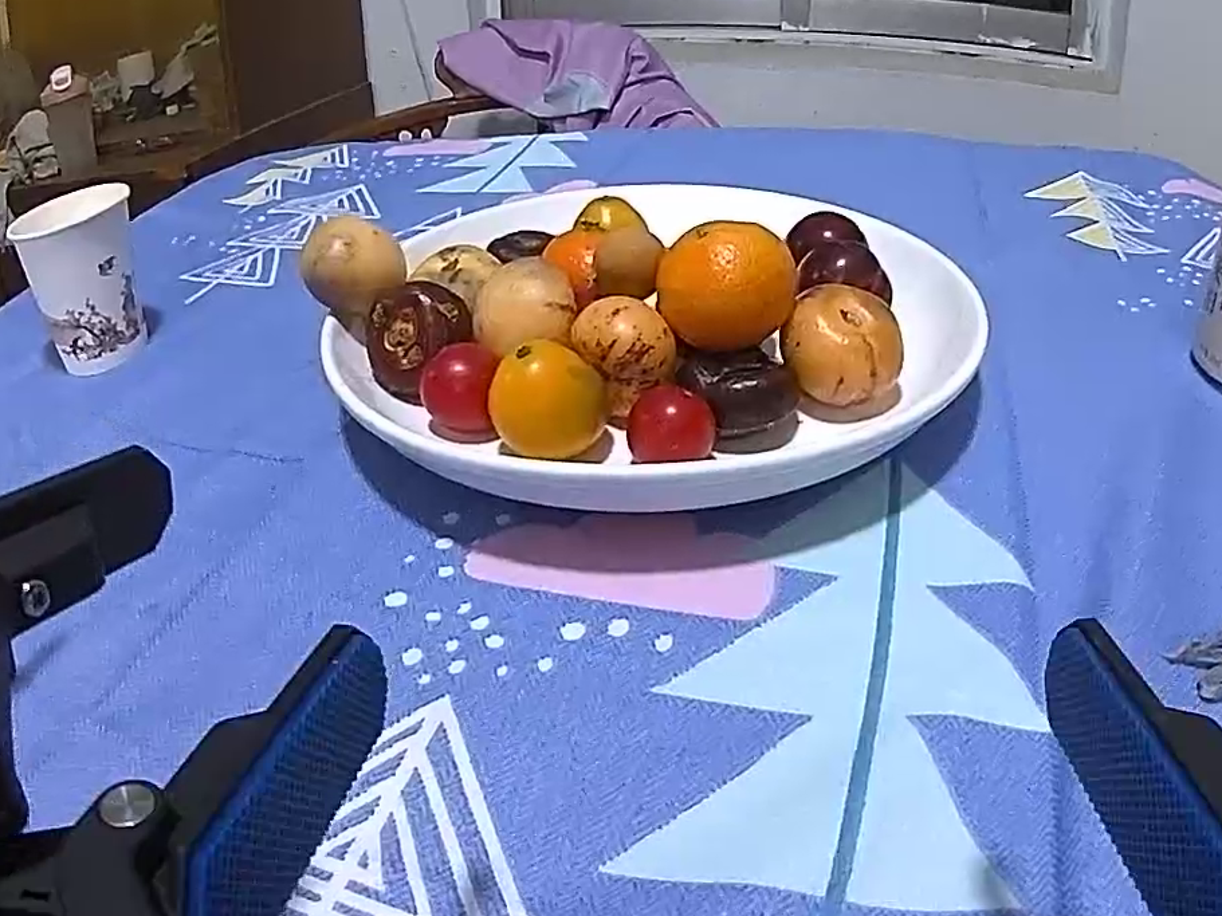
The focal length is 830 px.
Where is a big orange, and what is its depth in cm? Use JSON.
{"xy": [725, 286], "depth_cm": 26.6}
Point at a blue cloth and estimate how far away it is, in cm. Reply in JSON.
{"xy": [628, 915], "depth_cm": 14.7}
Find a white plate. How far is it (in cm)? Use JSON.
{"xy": [932, 298], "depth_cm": 33.8}
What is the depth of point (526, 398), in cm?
24.8
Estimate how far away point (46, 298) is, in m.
0.310
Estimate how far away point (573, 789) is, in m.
0.174
